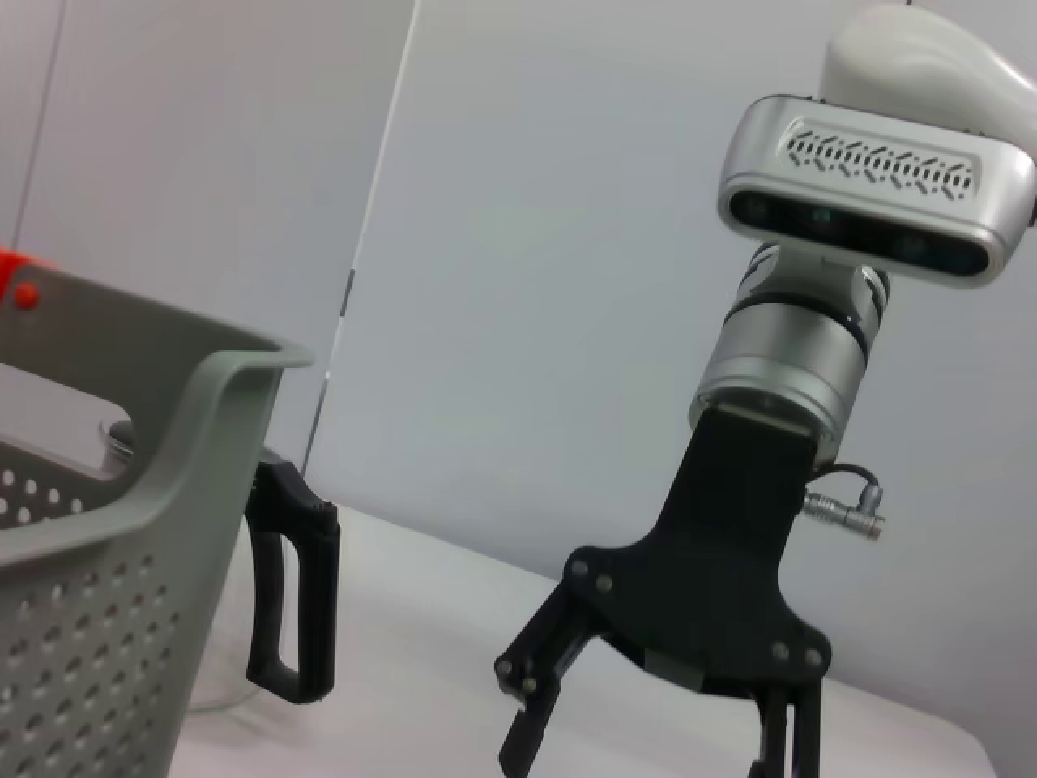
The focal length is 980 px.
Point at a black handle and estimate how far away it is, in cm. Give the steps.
Pixel: (285, 509)
Endpoints: (292, 464), (292, 702)
Apparent span = 702 - 464 = 238 px
Real span: about 10.9 cm
Depth = focal length * real span / apparent span = 980 * 10.9 / 238 = 44.9 cm
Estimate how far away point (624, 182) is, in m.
0.819
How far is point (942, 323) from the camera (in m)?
0.767
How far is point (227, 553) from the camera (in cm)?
28.7
